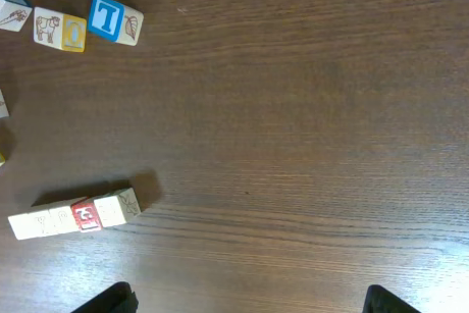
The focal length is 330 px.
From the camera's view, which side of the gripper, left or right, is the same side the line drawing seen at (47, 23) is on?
left
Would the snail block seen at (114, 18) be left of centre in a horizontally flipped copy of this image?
no
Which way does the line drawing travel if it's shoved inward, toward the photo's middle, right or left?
right
